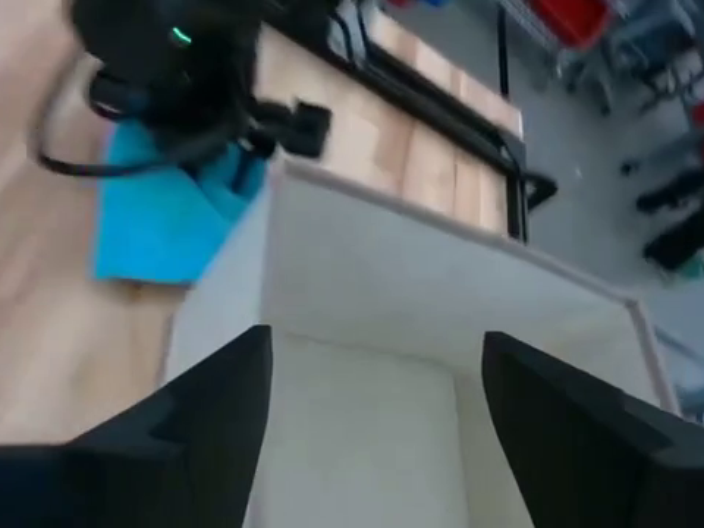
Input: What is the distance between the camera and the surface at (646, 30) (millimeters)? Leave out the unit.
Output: 3197
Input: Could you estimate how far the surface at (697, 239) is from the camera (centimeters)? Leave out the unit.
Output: 259.1
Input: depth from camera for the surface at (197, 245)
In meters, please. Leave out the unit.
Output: 0.380
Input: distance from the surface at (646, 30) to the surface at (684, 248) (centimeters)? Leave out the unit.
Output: 157.3
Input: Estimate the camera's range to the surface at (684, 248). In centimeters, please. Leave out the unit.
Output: 265.0
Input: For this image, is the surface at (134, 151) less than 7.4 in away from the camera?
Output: no
